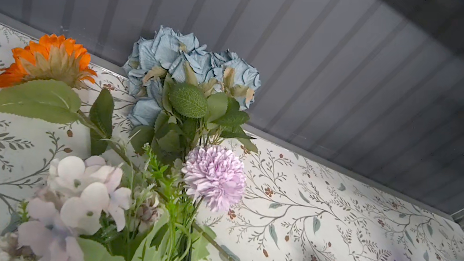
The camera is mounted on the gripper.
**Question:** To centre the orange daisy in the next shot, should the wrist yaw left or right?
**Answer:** left

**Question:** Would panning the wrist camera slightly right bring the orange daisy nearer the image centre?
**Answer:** no

